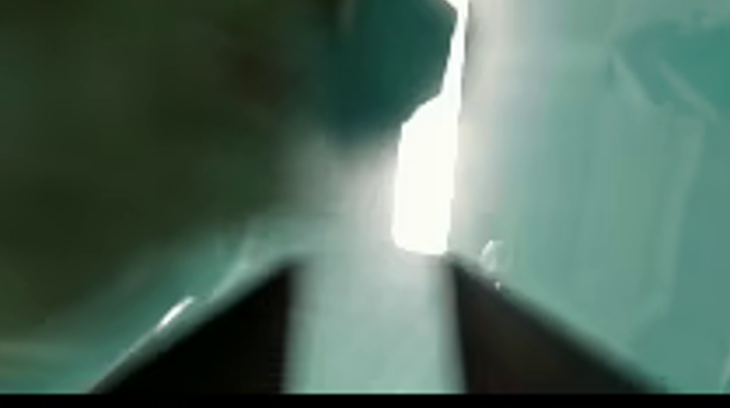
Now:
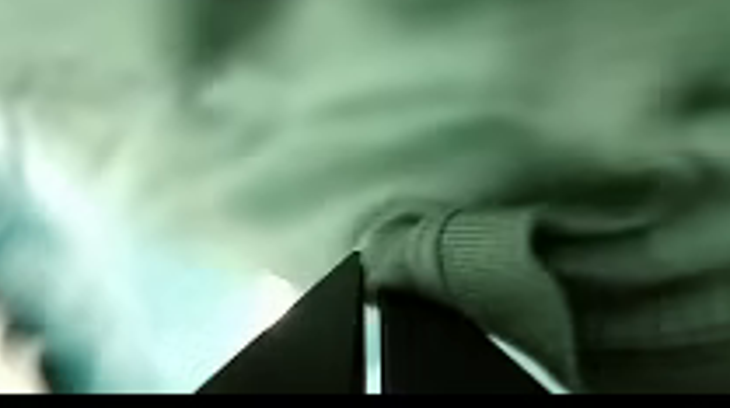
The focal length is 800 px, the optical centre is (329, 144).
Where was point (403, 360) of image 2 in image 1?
on the gripper
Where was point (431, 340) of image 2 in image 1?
on the gripper
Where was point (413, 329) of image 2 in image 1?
on the gripper
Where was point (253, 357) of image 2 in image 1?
on the gripper
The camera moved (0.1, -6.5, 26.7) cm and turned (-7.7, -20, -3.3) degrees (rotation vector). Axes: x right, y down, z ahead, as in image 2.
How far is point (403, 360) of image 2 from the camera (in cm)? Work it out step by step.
In image 1: it moves with the camera, so can't triangulate
Estimated depth ≈ 11.9 cm
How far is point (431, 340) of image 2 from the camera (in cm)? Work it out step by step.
In image 1: it moves with the camera, so can't triangulate
Estimated depth ≈ 12.2 cm
